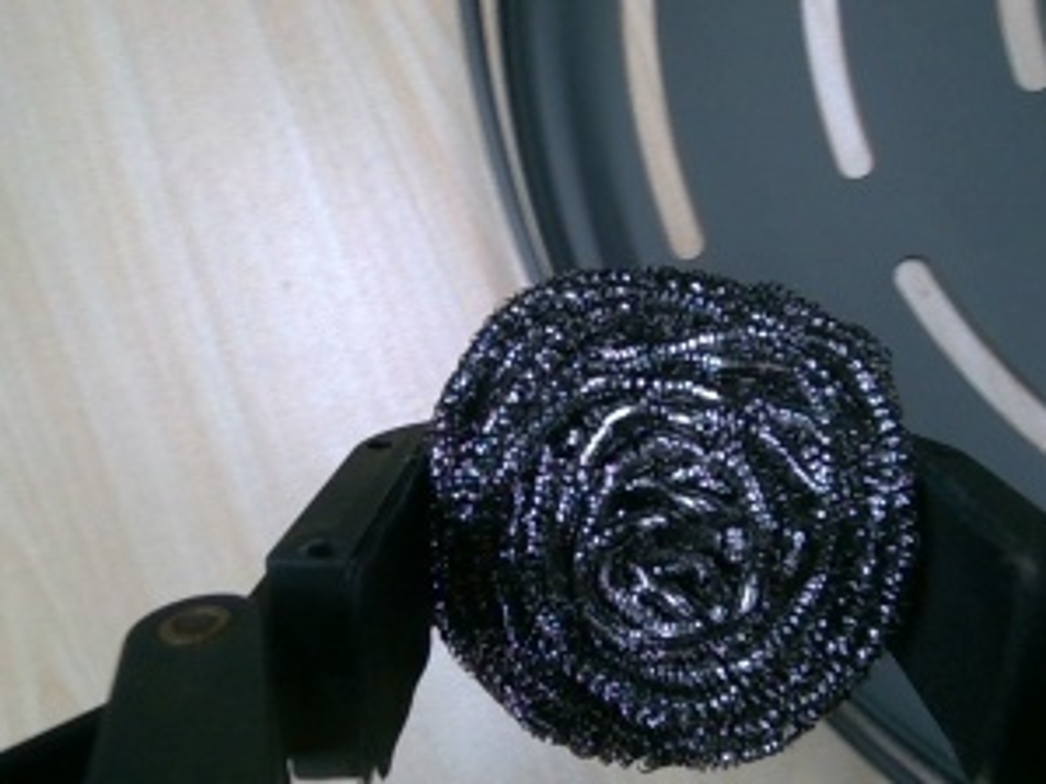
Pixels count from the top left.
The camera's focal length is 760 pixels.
A gripper closing on the round steel-wool scourer @ column 676, row 519 needs an opening of about four centimetres.
Measured from the camera, the round steel-wool scourer @ column 676, row 519 is seven centimetres away.
